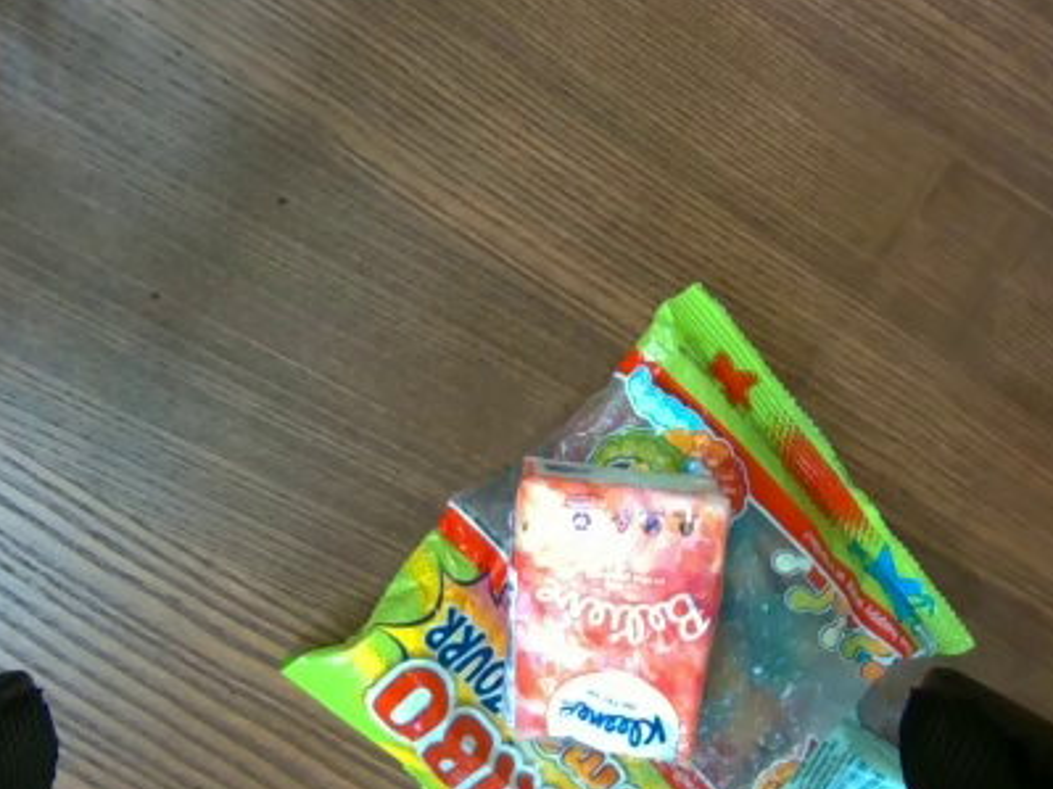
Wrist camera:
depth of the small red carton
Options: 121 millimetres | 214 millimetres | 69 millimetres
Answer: 214 millimetres
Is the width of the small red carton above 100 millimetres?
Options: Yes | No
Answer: No
